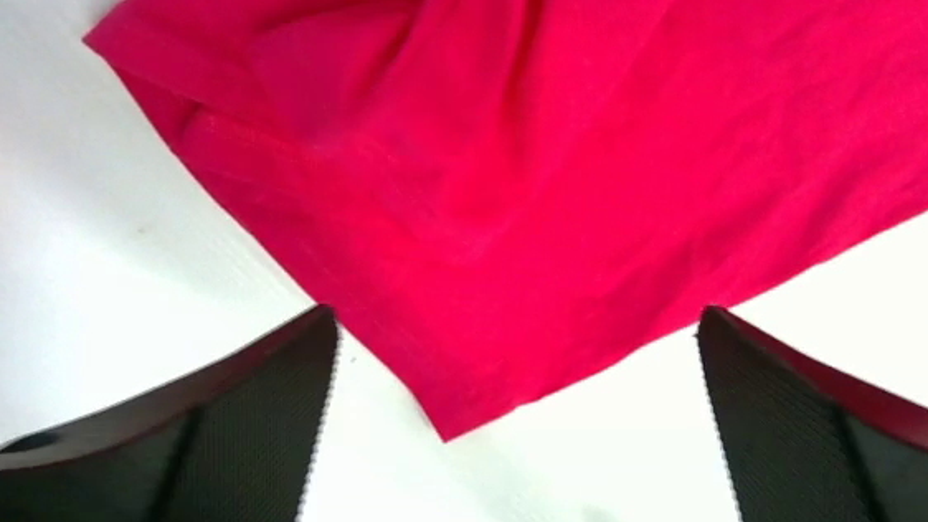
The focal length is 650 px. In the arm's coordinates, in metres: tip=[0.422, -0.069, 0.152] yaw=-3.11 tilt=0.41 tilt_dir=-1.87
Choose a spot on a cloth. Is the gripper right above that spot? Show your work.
Cloth: at (537, 98)
Going straight down, the gripper lands at: (475, 144)
Gap right in the picture: about 0.025 m
Gap up in the picture: about 0.017 m
Picture right, in the arm's axes = (cos(yaw), sin(yaw)) = (cos(-3.11), sin(-3.11)) = (-1.000, -0.032)
Picture up, in the arm's axes = (-sin(yaw), cos(yaw)) = (0.032, -1.000)
Move = gap right * picture right + gap up * picture up = 0.025 * (-1.000, -0.032) + 0.017 * (0.032, -1.000) = (-0.024, -0.018) m
Goal = tip + move = (0.422, -0.069) + (-0.024, -0.018) = (0.398, -0.087) m
Length of the move = sqrt((-0.024)^2 + (-0.018)^2) = 0.030 m
Lined up (within 0.02 m)? 0.030 >= 0.02, so no
